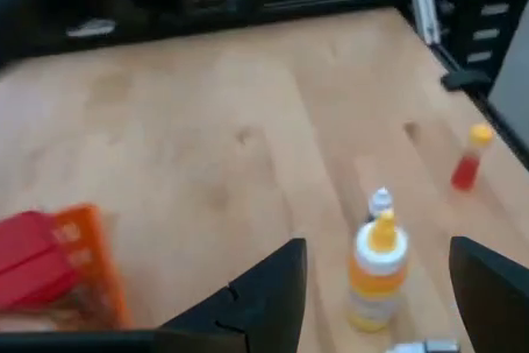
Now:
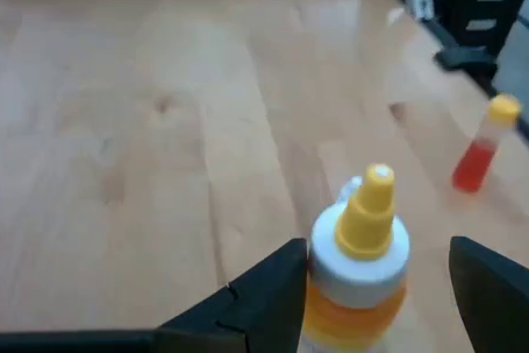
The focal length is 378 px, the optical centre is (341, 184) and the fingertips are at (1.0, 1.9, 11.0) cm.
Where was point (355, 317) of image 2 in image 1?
[381, 281]
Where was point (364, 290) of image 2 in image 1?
[384, 267]
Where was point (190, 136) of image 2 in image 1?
[263, 159]
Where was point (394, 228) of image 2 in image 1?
[398, 235]
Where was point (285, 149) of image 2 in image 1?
[331, 165]
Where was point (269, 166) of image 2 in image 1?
[320, 178]
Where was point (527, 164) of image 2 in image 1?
[510, 164]
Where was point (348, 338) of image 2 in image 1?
[379, 292]
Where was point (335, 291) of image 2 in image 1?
[368, 267]
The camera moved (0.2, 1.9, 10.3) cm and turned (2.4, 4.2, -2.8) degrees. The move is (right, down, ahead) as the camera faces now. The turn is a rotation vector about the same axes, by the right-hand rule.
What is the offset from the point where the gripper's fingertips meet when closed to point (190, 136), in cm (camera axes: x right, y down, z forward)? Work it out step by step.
In image 1: (263, 159)
Lens distortion: small
Without the rotation = (263, 159) rotated by (-2.4, -4.2, 2.8) degrees = (235, 170)
Disparity in x = 235 - 190 = 45 px
Pixels from centre = 235 - 341 = -106 px
Depth = (focal length * move right - pixels from centre * move ahead) / disparity = (378 * 0.2 - (-106) * 10.3) / 45 = (75.6 - (-1091.8)) / 45 = 1167.4 / 45 = 25.9 cm
Right of the camera = (x - centre x) * depth / focal length = (190 - 341) * 25.9 / 378 = -10.3 cm
Down from the camera = (y - centre y) * depth / focal length = (136 - 184) * 25.9 / 378 = -3.3 cm
Offset = (right, down, depth) - fingertips = (-10.3, -3.3, 25.9) - (1.0, 1.9, 11.0) = (-11.3, -5.2, 14.9) cm
Would closing now pinch that exact spot? no
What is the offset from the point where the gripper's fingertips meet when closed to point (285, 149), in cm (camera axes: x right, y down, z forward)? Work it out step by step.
In image 1: (331, 165)
Lens distortion: small
Without the rotation = (331, 165) rotated by (-2.4, -4.2, 2.8) degrees = (304, 180)
Disparity in y = 180 - 149 = 31 px
Pixels from centre = 180 - 184 = -4 px
Depth = (focal length * move down - pixels from centre * move ahead) / disparity = (378 * 1.9 - (-4) * 10.3) / 31 = (718.2 - (-41.2)) / 31 = 759.4 / 31 = 24.5 cm
Right of the camera = (x - centre x) * depth / focal length = (285 - 341) * 24.5 / 378 = -3.6 cm
Down from the camera = (y - centre y) * depth / focal length = (149 - 184) * 24.5 / 378 = -2.3 cm
Offset = (right, down, depth) - fingertips = (-3.6, -2.3, 24.5) - (1.0, 1.9, 11.0) = (-4.6, -4.2, 13.5) cm
Would closing now pinch that exact spot? no
